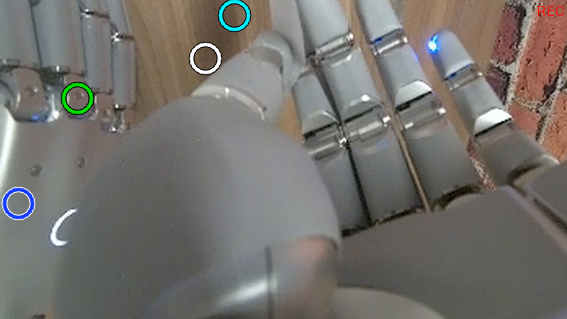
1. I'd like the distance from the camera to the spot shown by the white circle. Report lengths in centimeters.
29.0
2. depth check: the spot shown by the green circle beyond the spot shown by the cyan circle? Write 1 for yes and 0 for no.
0
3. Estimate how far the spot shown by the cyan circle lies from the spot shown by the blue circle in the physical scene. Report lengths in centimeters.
18.0
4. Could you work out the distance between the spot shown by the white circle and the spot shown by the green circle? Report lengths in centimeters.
12.0
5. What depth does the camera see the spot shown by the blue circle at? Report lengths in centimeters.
17.4
